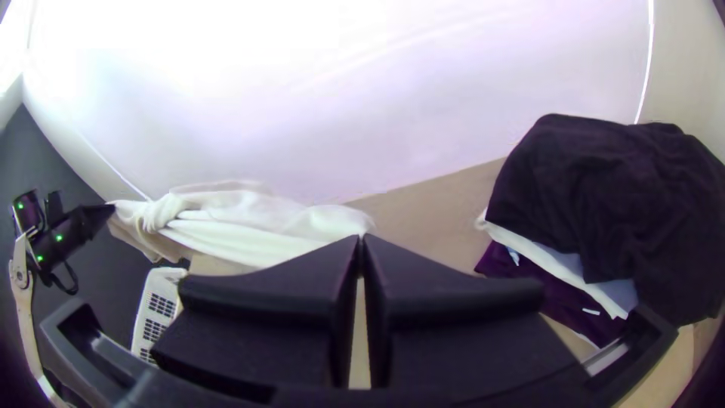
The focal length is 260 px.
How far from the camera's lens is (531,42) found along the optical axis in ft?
1.223

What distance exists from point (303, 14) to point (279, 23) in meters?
0.046

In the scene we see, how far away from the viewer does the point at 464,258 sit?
14.48 inches

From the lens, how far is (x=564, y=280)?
7.60 inches

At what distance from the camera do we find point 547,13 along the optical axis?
324 mm

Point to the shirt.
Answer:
[250, 224]

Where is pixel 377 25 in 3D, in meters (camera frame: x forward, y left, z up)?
(0.390, -0.024, 0.251)

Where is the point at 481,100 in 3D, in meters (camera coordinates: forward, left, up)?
(0.479, -0.242, 0.150)

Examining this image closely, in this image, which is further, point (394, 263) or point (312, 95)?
point (312, 95)

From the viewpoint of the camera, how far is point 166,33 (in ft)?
1.213

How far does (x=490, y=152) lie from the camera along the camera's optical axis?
576 millimetres

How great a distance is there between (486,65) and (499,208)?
0.316 metres

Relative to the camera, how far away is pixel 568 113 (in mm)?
466

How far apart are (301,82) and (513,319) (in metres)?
0.505

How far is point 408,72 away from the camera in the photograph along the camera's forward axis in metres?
0.452

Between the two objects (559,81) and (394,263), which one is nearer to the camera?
(394,263)

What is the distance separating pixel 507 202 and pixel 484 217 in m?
0.036

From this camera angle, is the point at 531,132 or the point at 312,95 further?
the point at 312,95
